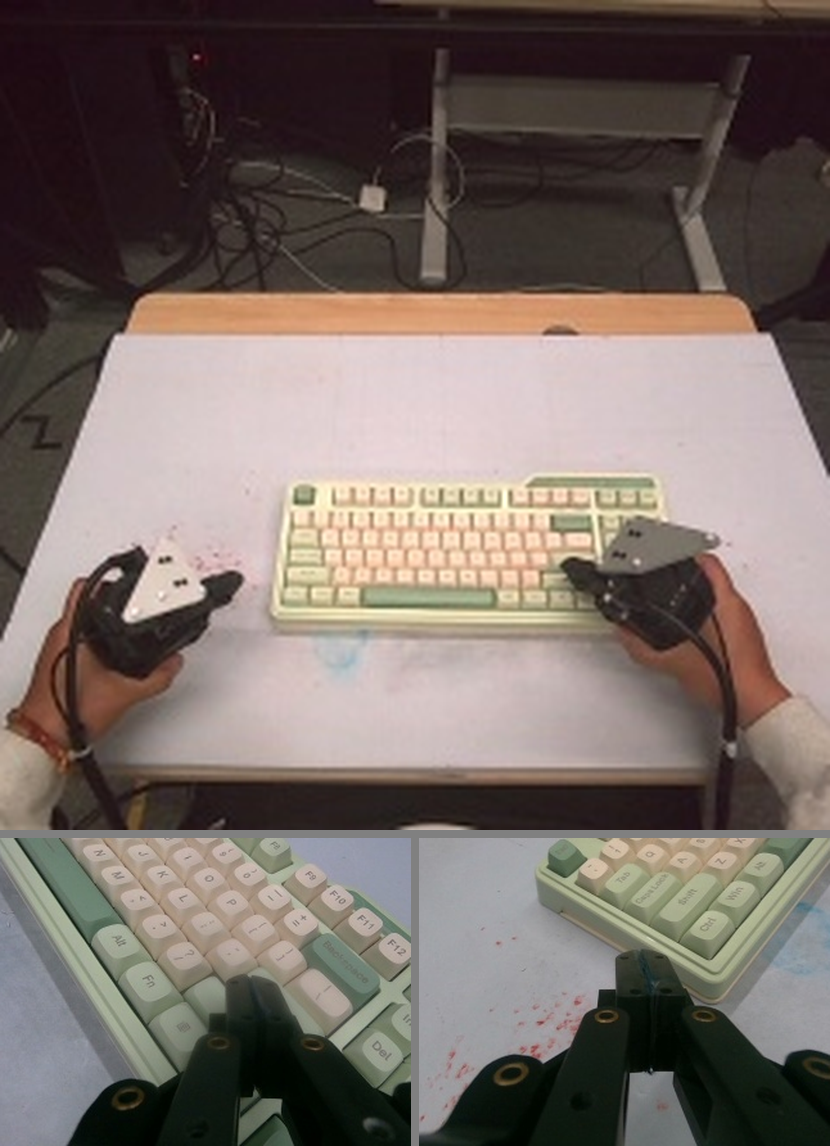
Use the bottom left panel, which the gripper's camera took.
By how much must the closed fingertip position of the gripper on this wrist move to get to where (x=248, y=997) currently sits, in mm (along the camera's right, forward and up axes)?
(-4, -26, 5)

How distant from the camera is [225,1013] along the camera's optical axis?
89 millimetres

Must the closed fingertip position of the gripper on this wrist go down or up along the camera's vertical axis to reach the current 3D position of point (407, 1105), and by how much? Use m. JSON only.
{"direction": "down", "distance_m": 0.017}

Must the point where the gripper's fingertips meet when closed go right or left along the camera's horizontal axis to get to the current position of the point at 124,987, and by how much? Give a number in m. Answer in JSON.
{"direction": "left", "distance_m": 0.049}

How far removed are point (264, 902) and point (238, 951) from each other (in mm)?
33

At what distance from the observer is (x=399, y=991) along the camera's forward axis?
0.124m

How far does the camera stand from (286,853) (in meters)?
0.155

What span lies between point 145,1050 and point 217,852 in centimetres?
11.1

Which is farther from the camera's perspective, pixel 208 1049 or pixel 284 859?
pixel 284 859

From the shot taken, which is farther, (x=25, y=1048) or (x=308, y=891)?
(x=308, y=891)

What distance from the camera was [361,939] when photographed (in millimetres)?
129

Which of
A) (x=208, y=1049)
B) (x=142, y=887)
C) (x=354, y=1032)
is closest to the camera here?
(x=208, y=1049)

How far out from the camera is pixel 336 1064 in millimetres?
62

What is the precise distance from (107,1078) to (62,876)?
9.6 cm

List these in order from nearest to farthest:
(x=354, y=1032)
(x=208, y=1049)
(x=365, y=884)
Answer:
(x=208, y=1049), (x=354, y=1032), (x=365, y=884)

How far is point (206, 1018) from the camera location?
10.4cm

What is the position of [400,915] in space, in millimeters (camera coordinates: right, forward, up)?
(147, 200, 58)

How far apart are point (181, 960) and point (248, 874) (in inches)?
2.51

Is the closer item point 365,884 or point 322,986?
point 322,986

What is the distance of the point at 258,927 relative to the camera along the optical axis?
0.426ft

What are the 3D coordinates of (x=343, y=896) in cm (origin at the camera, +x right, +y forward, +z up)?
(7.1, 13.8, 4.9)

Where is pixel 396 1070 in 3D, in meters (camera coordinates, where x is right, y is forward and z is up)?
(0.076, 0.105, -0.031)

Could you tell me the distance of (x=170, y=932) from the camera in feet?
0.404

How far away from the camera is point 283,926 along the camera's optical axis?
131mm

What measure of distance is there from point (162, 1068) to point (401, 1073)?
0.092 meters

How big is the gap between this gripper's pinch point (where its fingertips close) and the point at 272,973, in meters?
0.022

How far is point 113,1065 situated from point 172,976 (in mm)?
46
